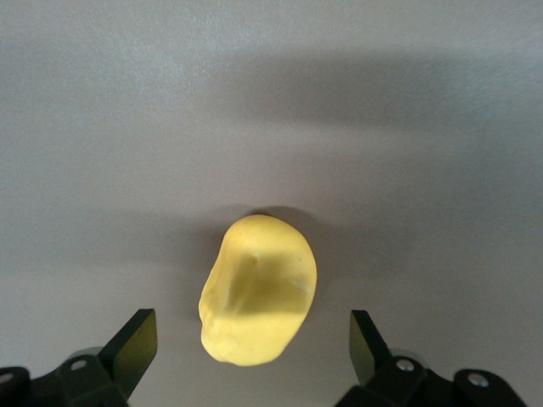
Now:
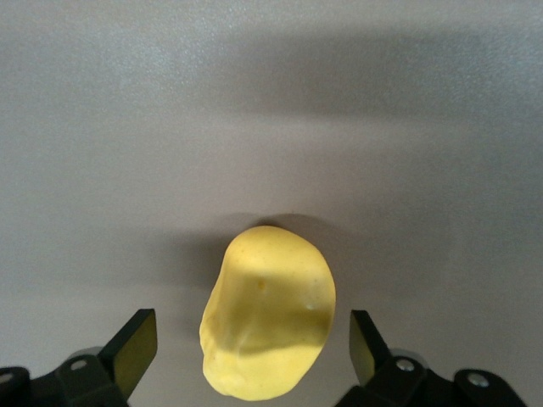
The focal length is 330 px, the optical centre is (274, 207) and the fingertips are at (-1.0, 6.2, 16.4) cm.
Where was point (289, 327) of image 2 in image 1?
[277, 298]
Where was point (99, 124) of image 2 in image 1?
[118, 123]
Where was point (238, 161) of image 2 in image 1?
[237, 159]
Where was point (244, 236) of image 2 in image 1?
[241, 223]
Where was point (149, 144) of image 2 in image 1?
[161, 142]
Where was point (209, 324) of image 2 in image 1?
[208, 297]
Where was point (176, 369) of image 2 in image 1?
[175, 348]
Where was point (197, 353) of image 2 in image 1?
[195, 330]
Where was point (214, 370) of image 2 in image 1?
[211, 336]
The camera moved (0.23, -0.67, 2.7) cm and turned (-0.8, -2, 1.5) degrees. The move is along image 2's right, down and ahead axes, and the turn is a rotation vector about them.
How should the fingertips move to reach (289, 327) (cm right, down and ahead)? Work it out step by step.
In image 1: (277, 298)
Lens distortion: small
With the camera's turn undone = (277, 298) rotated by (0.8, 2, -1.5) degrees = (291, 293)
Parallax in y = 293 - 327 = -34 px
Pixels from centre = 293 - 207 = 86 px
Depth = (focal length · move down - pixels from centre · move ahead) / parallax = (330 · (-0.67) - 86 · 2.7) / (-34) = (-221.1 - 232.2) / (-34) = -453.3 / (-34) = 13.3 cm
Right of the camera = (x - centre x) · depth / focal length = (289 - 274) · 13.3 / 330 = 0.6 cm
Down from the camera = (y - centre y) · depth / focal length = (327 - 207) · 13.3 / 330 = 4.8 cm
Offset = (right, down, depth) - fingertips = (0.6, 4.8, 13.3) - (-1.0, 6.2, 16.4) = (1.6, -1.4, -3.1) cm
Between the fingers? maybe
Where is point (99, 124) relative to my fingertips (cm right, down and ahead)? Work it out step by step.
In image 1: (118, 123)
Lens distortion: small
With the camera's turn undone = (118, 123) rotated by (0.8, 2, -1.5) degrees = (129, 123)
Parallax in x = 129 - 99 = 30 px
Pixels from centre = 129 - 274 = -145 px
Depth = (focal length · move right - pixels from centre · move ahead) / parallax = (330 · 0.23 - (-145) · 2.7) / 30 = (75.9 - (-391.5)) / 30 = 467.4 / 30 = 15.6 cm
Right of the camera = (x - centre x) · depth / focal length = (99 - 274) · 15.6 / 330 = -8.3 cm
Down from the camera = (y - centre y) · depth / focal length = (124 - 207) · 15.6 / 330 = -3.9 cm
Offset = (right, down, depth) - fingertips = (-8.3, -3.9, 15.6) - (-1.0, 6.2, 16.4) = (-7.3, -10.1, -0.8) cm
Between the fingers? no
